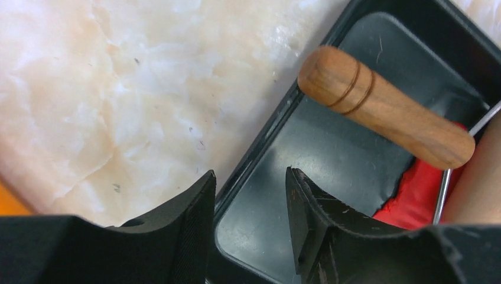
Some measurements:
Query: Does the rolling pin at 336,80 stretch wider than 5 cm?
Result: no
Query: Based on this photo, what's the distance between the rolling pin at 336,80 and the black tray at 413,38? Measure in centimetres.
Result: 10 cm
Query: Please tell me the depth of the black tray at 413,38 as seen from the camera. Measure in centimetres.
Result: 18 cm
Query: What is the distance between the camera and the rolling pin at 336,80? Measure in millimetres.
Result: 128 mm
